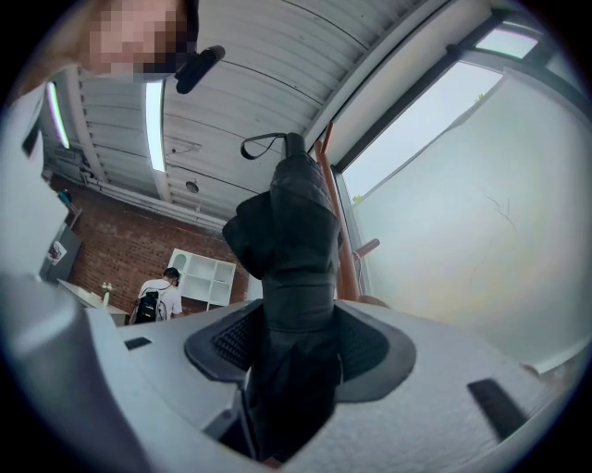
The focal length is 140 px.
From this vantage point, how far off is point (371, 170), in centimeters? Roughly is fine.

approximately 102 cm

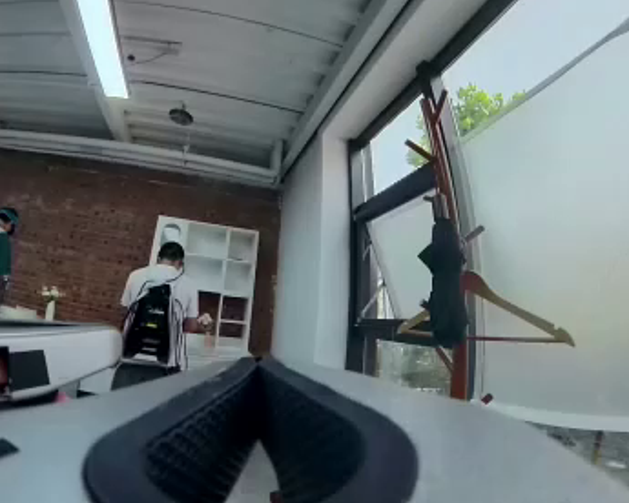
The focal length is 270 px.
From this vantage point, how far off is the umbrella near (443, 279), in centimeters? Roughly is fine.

approximately 55 cm

